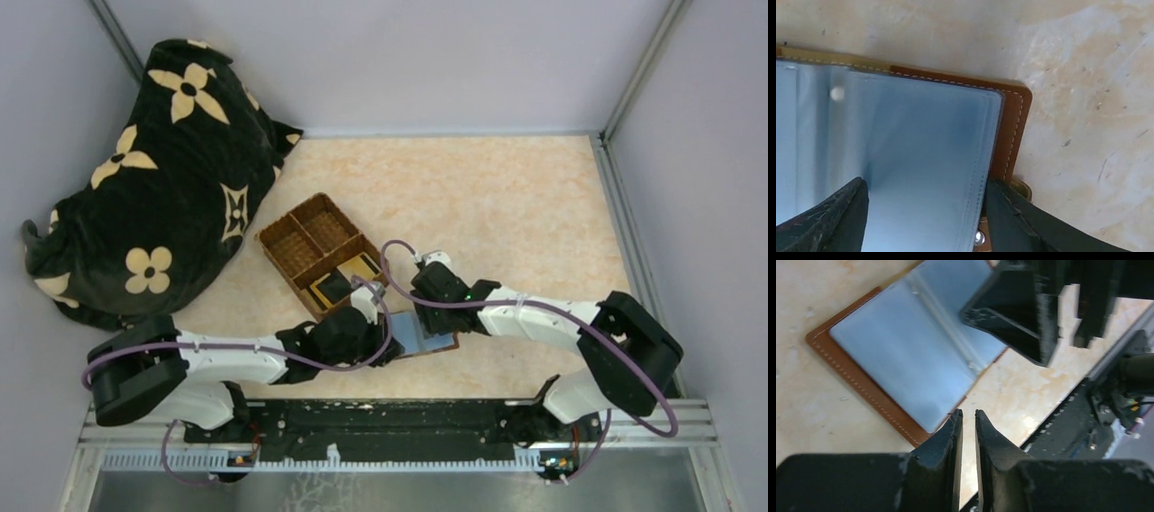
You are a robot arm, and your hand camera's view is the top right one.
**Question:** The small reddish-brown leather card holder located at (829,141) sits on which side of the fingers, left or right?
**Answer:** Left.

